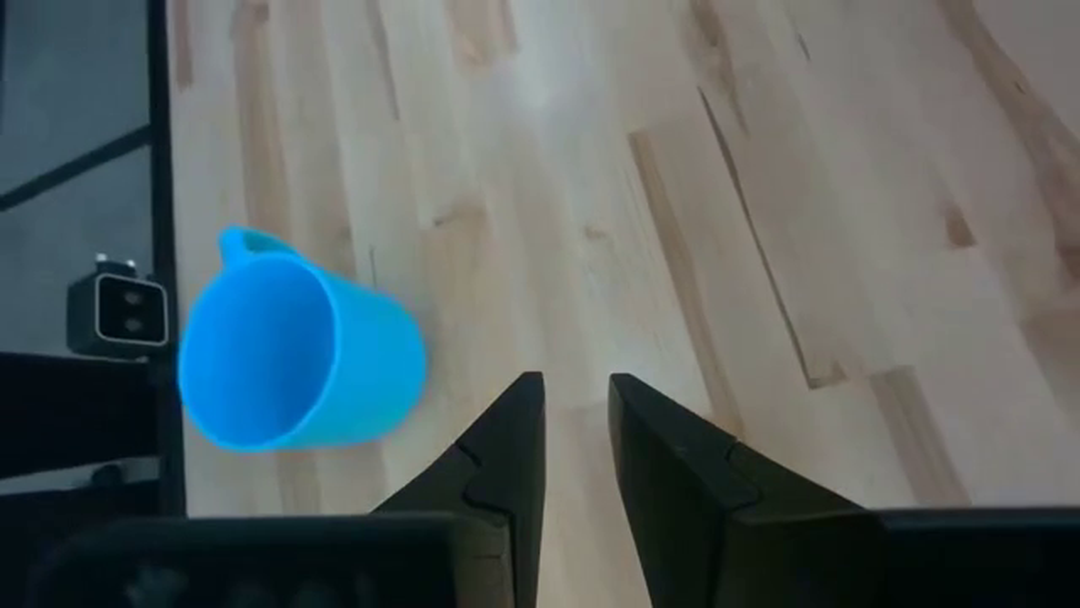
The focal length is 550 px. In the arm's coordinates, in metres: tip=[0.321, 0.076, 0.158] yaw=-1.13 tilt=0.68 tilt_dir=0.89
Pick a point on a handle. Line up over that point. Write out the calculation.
Handle: pixel (242, 242)
Where the gripper would land: (674, 421)
Offset right in the picture ≈ -0.192 m
Offset up in the picture ≈ 0.084 m
Picture right, in the arm's axes = (cos(yaw), sin(yaw)) = (cos(-1.13), sin(-1.13)) = (0.427, -0.904)
Picture up, in the arm's axes = (-sin(yaw), cos(yaw)) = (0.904, 0.427)
Move = offset right × picture right + offset up × picture up = -0.192 × (0.427, -0.904) + 0.084 × (0.904, 0.427) = (-0.006, 0.209) m
Goal = tip + move = (0.321, 0.076) + (-0.006, 0.209) = (0.315, 0.285) m
Length of the move = √((-0.006)² + 0.209²) = 0.209 m
Lined up before moving (within 0.02 m)? 0.209 ≥ 0.02, so no
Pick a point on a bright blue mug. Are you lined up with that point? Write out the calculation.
Bright blue mug: pixel (301, 345)
Where the gripper would land: (674, 421)
Offset right in the picture ≈ -0.195 m
Offset up in the picture ≈ 0.041 m
Picture right, in the arm's axes = (cos(yaw), sin(yaw)) = (cos(-1.13), sin(-1.13)) = (0.427, -0.904)
Picture up, in the arm's axes = (-sin(yaw), cos(yaw)) = (0.904, 0.427)
Move = offset right × picture right + offset up × picture up = -0.195 × (0.427, -0.904) + 0.041 × (0.904, 0.427) = (-0.046, 0.194) m
Goal = tip + move = (0.321, 0.076) + (-0.046, 0.194) = (0.275, 0.270) m
Length of the move = √((-0.046)² + 0.194²) = 0.199 m
Lined up (within 0.02 m)? 0.199 ≥ 0.02, so no
